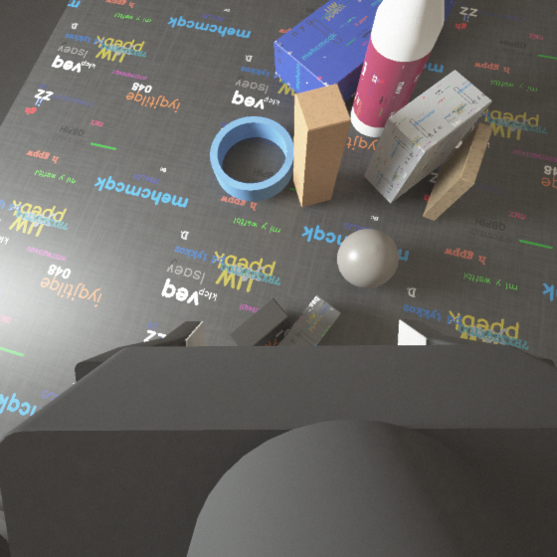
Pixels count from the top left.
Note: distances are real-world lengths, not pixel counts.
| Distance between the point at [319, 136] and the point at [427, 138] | 3.7 inches |
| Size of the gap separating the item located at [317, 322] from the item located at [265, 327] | 0.2 inches |
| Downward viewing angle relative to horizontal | 76° |
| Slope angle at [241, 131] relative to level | 90° |
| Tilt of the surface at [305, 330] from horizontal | 0° |
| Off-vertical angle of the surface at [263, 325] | 90° |
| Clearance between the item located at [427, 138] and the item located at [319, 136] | 1.8 inches |
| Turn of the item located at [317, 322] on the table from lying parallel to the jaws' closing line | 51° |
